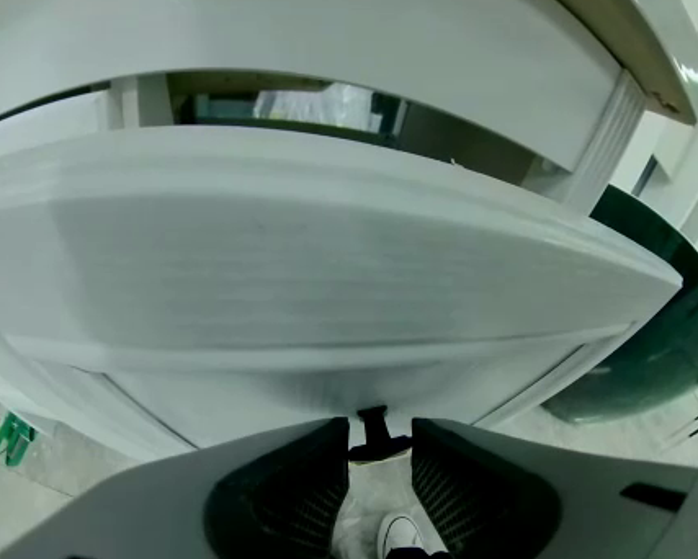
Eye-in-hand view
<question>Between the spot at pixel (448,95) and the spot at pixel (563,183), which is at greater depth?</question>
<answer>The spot at pixel (563,183).</answer>
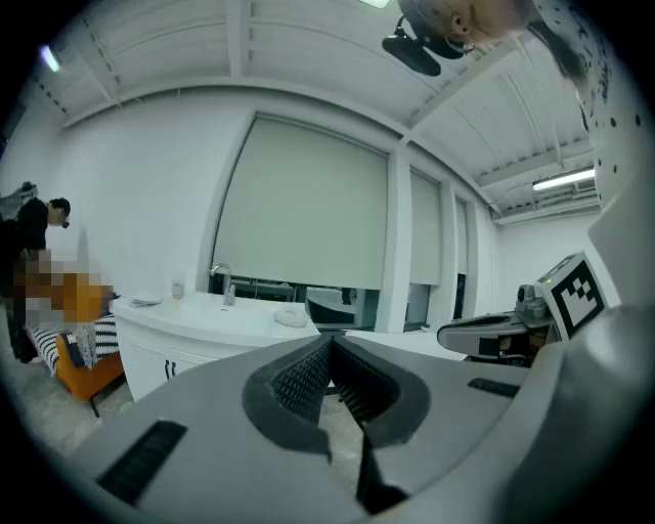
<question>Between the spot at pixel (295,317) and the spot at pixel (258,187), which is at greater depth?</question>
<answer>The spot at pixel (258,187).</answer>
